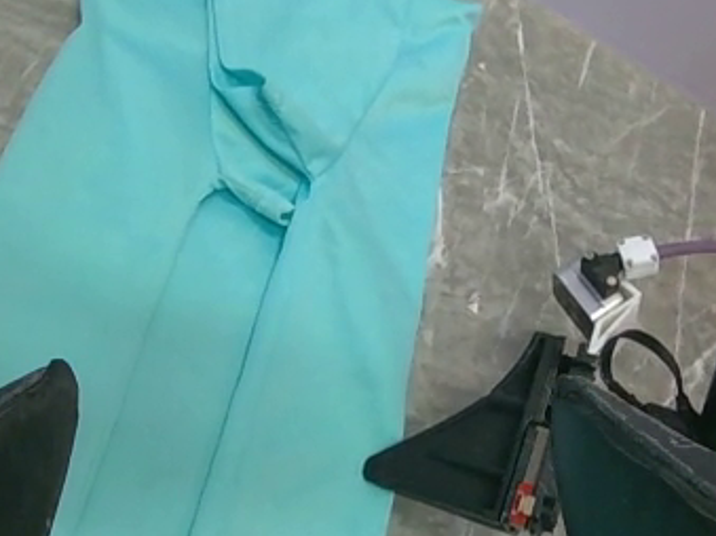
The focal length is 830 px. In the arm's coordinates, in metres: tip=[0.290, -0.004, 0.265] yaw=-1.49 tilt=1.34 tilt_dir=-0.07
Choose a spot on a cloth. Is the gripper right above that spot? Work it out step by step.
Cloth: pixel (203, 218)
Going straight down, the gripper lands at: (2, 532)
Offset right in the image ≈ 0.074 m
Offset up in the image ≈ 0.171 m
Image right, in the arm's axes = (cos(yaw), sin(yaw)) = (cos(-1.49), sin(-1.49)) = (0.081, -0.997)
Image up, in the arm's axes = (-sin(yaw), cos(yaw)) = (0.997, 0.081)
Move = offset right * image right + offset up * image up = 0.074 * (0.081, -0.997) + 0.171 * (0.997, 0.081) = (0.176, -0.060) m
Goal = tip + move = (0.290, -0.004) + (0.176, -0.060) = (0.466, -0.064) m
Length of the move = sqrt(0.176^2 + (-0.060)^2) = 0.186 m
Lined up (within 0.02 m)? 0.186 >= 0.02, so no
